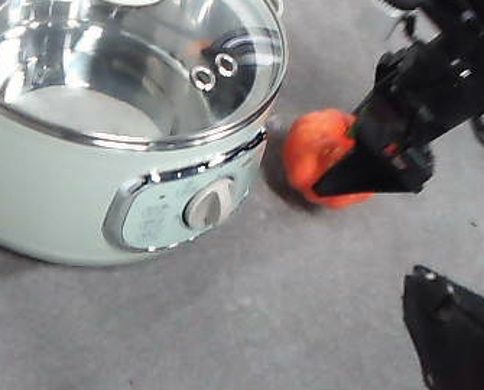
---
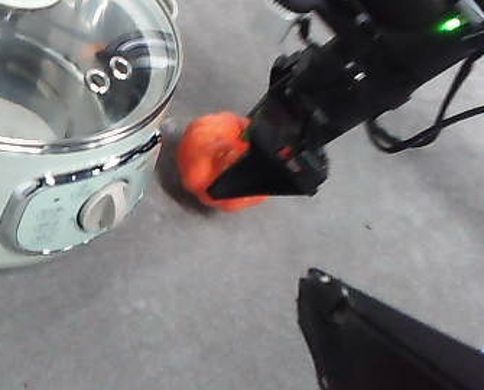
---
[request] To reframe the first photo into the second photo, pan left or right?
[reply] right
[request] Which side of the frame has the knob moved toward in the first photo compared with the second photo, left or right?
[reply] right
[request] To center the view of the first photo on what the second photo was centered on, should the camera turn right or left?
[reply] right
